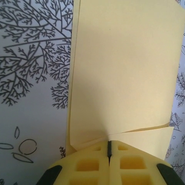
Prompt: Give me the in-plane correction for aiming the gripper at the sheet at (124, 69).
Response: Right: 1.0 cm / up: 4.3 cm

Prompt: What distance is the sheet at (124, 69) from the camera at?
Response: 9.6 cm

